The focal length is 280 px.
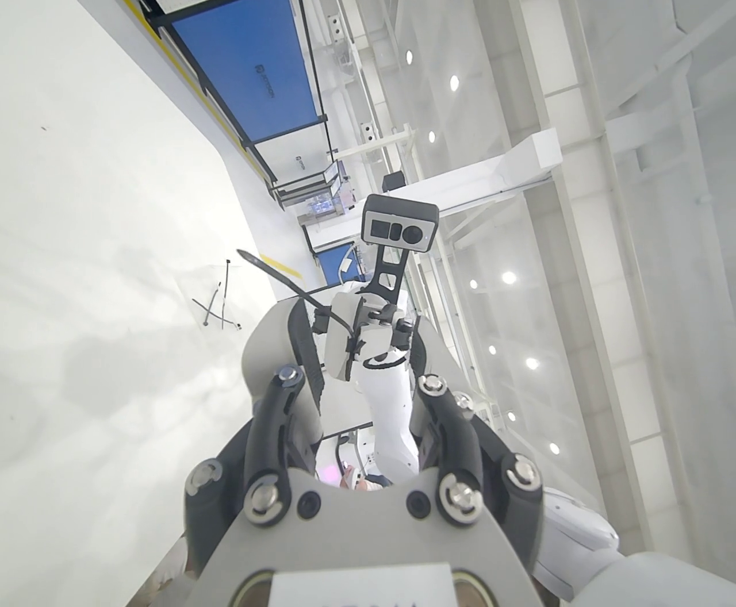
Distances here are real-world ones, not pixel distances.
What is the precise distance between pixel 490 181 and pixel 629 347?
7.993 ft

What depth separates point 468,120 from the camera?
3.76m

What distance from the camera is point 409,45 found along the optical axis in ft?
13.97

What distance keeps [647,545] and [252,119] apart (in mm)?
5815

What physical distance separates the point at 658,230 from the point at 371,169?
4.02 metres

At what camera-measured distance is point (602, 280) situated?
2.75 m

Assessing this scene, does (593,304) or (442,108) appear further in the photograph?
(442,108)

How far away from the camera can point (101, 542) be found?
159 mm

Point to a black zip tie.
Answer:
(277, 275)

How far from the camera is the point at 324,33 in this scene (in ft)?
13.01

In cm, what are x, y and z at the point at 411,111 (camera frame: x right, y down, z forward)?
(83.8, -374.0, 461.9)

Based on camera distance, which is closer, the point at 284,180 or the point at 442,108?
the point at 284,180

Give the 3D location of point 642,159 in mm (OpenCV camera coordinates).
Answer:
(2622, -1524, 2358)

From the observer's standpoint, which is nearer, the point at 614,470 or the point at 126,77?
the point at 126,77

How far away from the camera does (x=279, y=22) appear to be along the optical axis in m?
1.72

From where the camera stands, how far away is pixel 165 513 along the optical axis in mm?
210

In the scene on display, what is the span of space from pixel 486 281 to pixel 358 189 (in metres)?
2.83

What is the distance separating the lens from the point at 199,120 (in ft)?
5.85
